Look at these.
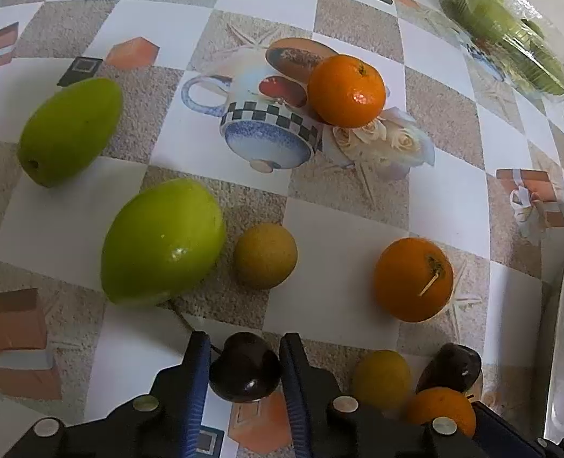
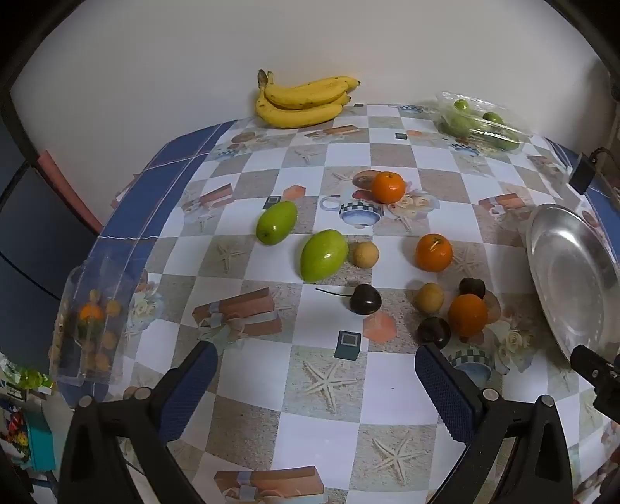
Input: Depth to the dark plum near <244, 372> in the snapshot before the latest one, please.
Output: About 10.8 cm.
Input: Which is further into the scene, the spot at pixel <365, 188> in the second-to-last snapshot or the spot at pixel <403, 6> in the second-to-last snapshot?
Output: The spot at pixel <403, 6> in the second-to-last snapshot.
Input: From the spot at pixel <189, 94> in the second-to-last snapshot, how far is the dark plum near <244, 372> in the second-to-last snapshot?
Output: About 13.3 cm.
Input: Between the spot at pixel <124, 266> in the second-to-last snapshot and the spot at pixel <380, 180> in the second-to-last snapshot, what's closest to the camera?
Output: The spot at pixel <124, 266> in the second-to-last snapshot.
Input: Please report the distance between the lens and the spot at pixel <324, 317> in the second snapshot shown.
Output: About 21.1 cm.
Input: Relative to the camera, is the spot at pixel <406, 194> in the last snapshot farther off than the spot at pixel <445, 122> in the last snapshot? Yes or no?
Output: No.
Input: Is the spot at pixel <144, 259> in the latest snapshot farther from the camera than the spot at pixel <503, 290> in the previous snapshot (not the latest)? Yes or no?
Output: Yes.
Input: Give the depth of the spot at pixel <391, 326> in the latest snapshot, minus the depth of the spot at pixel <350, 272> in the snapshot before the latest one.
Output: 4.7 cm.
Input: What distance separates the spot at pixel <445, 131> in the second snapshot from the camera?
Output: About 33.0 cm.
